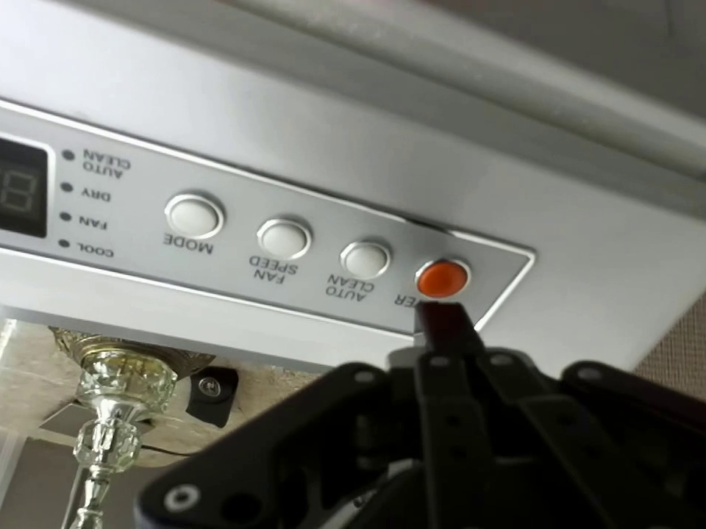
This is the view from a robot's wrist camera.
[INFO] the point at [154, 281] z-depth (mm): 163
[INFO] Euclidean distance the point at [154, 281] to the control panel at [237, 227] (mm): 34
[INFO] lens-to-control panel at [237, 227] distance (mm): 151
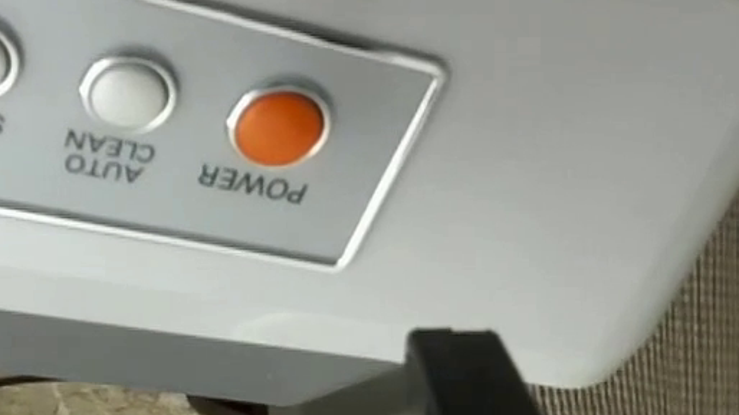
[INFO] the orange power button at [279, 125] z-depth (mm): 179
[INFO] Euclidean distance the point at [164, 263] to the orange power button at [279, 125] (mm): 37
[INFO] lens-to-point at [450, 177] distance (mm): 197
